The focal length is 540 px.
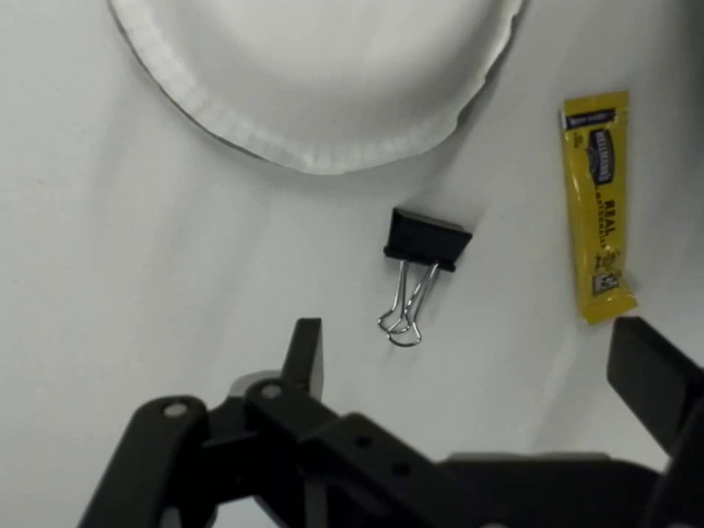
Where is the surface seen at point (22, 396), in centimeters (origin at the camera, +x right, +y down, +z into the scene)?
(-12.7, 5.1, 21.2)

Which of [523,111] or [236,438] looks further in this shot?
[523,111]

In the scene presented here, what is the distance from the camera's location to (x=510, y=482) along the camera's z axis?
8.8cm

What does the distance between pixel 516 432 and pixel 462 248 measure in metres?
0.113

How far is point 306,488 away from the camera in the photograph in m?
0.097

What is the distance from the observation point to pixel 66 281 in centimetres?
20.4

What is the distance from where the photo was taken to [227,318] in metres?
0.223

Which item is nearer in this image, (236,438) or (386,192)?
(236,438)

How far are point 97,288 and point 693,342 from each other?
0.299 meters

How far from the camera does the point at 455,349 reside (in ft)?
0.833

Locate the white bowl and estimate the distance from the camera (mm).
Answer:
[328, 81], 166 mm

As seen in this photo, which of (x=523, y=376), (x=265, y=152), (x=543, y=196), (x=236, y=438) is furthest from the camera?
(x=523, y=376)

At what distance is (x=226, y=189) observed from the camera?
208 mm

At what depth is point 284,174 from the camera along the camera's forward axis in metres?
0.211

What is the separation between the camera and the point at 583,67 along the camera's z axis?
22.9cm

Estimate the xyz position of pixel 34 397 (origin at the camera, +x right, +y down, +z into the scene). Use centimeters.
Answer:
(-12.4, 5.2, 21.4)

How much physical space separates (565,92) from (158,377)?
0.210 m

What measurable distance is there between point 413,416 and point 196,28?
0.189 metres
